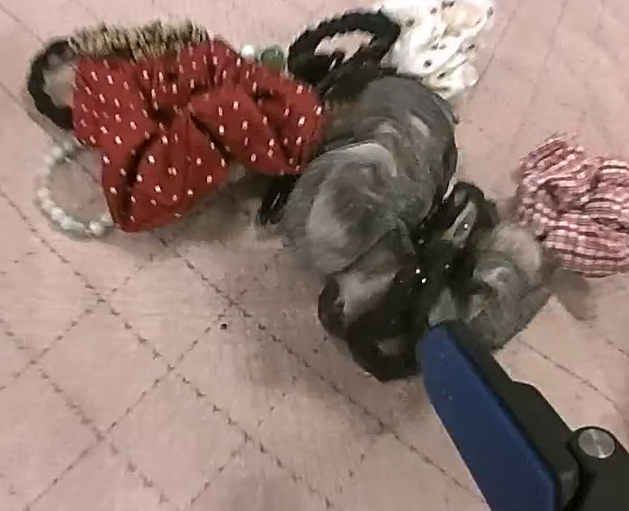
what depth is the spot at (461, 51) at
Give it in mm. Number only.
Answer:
248
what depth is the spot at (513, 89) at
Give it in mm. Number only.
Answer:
308
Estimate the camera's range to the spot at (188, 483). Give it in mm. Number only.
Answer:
161
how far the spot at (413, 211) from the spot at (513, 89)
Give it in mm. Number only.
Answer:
176
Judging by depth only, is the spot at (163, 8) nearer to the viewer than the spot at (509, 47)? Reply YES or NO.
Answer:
YES
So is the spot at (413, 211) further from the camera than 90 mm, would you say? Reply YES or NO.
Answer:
YES
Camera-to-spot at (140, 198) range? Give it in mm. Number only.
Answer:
185
